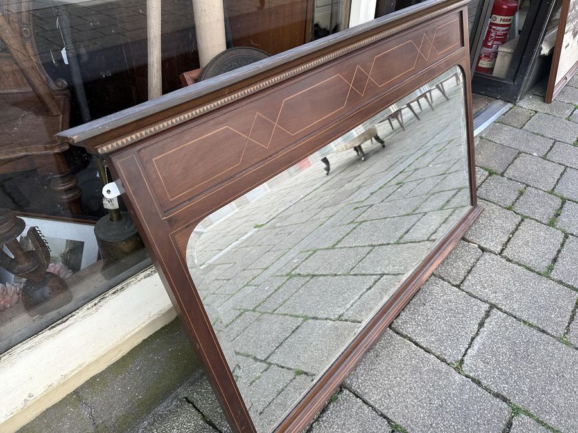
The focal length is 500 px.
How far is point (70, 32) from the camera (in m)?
1.346
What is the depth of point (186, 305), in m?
1.111
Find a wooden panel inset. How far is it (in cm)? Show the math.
Pixel: (290, 113)
Edges: (151, 182), (460, 28)
Apparent span = sqrt((460 - 151)**2 + (182 - 28)**2) = 345 px
Actual span ~ 82.0 cm
Distance from the camera = focal length * actual span / apparent span = 500 * 82.0 / 345 = 118.8 cm
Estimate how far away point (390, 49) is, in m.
1.453
